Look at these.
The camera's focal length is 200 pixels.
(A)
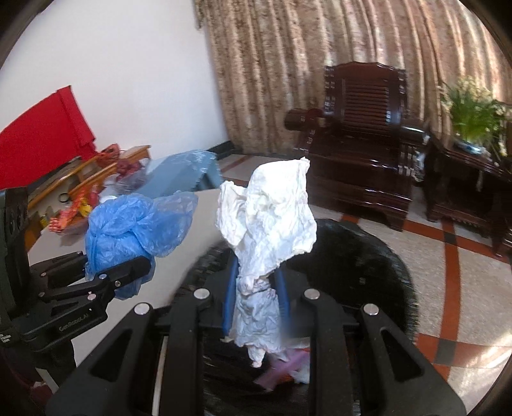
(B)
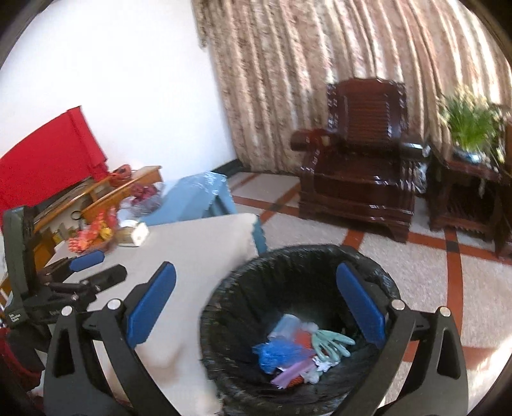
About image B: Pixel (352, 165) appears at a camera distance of 119.1 centimetres.
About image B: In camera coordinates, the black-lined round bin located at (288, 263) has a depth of 40.1 centimetres.
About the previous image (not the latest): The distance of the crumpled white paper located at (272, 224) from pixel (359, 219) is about 113.2 centimetres.
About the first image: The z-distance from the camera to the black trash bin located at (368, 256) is 26.1 centimetres.
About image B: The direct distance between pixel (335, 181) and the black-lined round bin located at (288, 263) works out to 85.5 centimetres.
